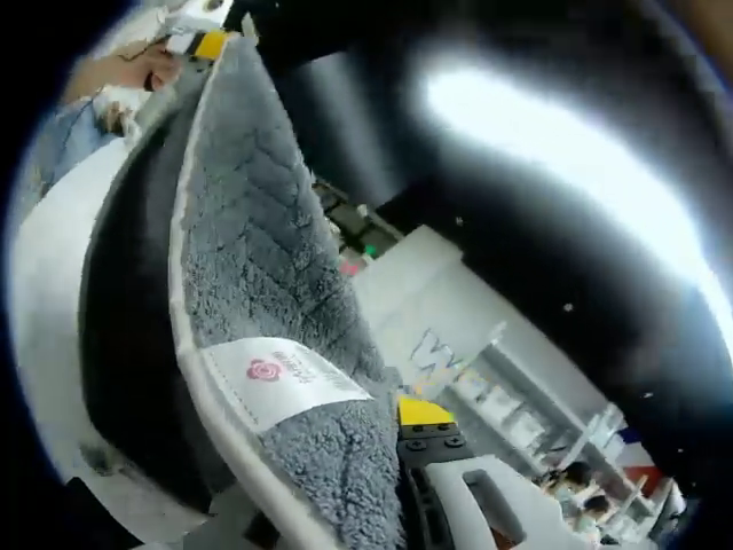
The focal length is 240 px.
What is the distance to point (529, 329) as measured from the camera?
7.569 feet

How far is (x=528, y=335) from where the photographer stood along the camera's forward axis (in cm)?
228.7

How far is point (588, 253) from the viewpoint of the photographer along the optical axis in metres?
1.459
